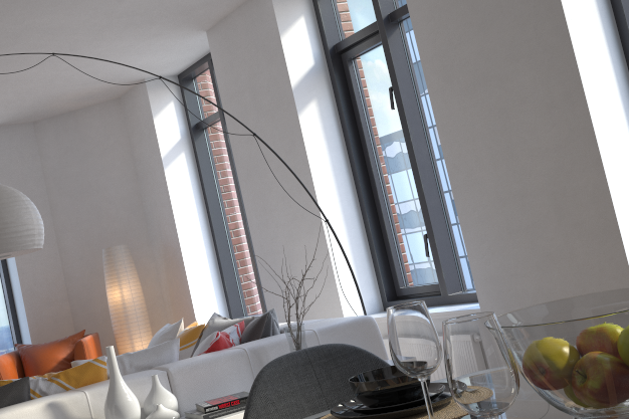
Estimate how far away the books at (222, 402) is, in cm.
397.3
